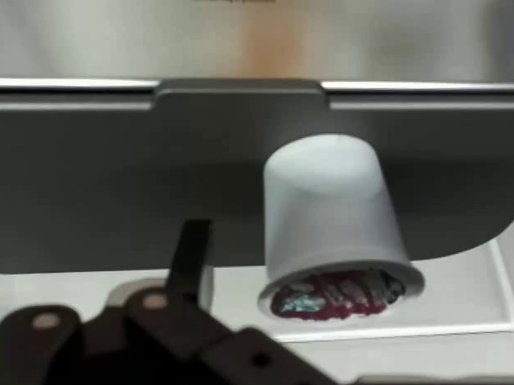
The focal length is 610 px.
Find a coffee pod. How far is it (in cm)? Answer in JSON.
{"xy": [326, 211], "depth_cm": 16.9}
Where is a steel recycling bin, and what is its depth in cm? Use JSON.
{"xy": [213, 37], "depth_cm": 17.7}
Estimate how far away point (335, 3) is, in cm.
19.0
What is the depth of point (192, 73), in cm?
16.9
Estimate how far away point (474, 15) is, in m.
0.19
